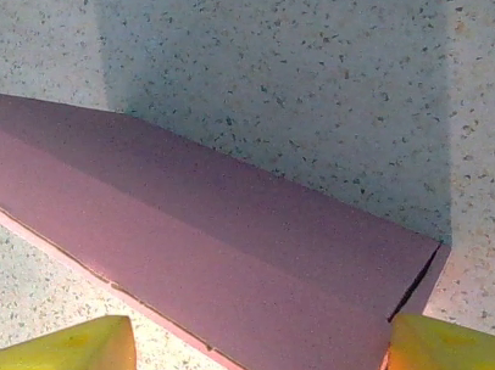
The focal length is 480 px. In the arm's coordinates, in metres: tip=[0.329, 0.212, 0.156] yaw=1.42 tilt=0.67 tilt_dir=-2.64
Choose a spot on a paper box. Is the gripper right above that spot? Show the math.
Paper box: at (284, 281)
Where the gripper would land: (278, 326)
Gap right in the image: about -0.006 m
Gap up in the image: about 0.006 m
Image right, in the arm's axes = (cos(yaw), sin(yaw)) = (cos(1.42), sin(1.42)) = (0.150, 0.989)
Image up, in the arm's axes = (-sin(yaw), cos(yaw)) = (-0.989, 0.150)
Move = gap right * image right + gap up * image up = -0.006 * (0.150, 0.989) + 0.006 * (-0.989, 0.150) = (-0.007, -0.005) m
Goal = tip + move = (0.329, 0.212) + (-0.007, -0.005) = (0.322, 0.207) m
Distance to move = sqrt((-0.007)^2 + (-0.005)^2) = 0.009 m
Lined up (within 0.02 m)? 0.009 < 0.02, so yes
